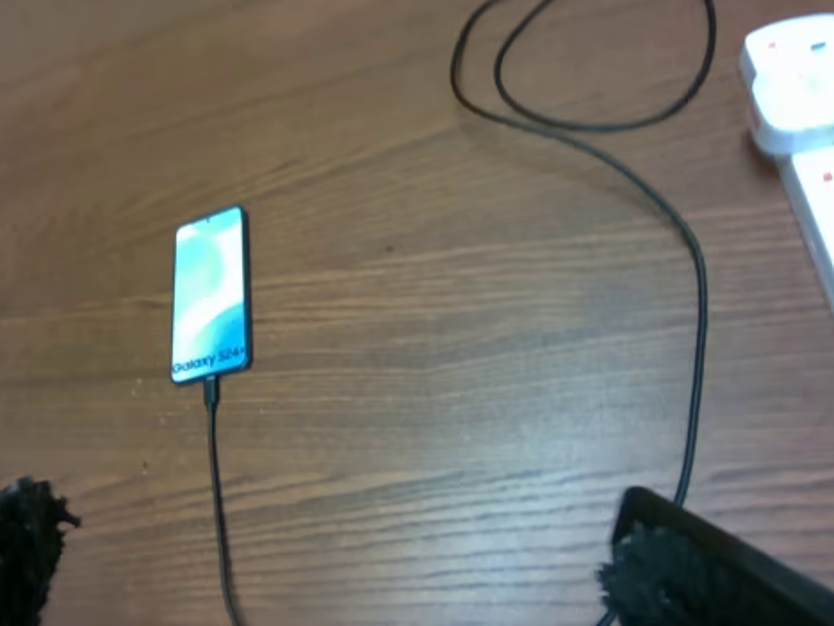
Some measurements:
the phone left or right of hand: Left
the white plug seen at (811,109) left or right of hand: Right
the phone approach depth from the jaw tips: 39.9 cm
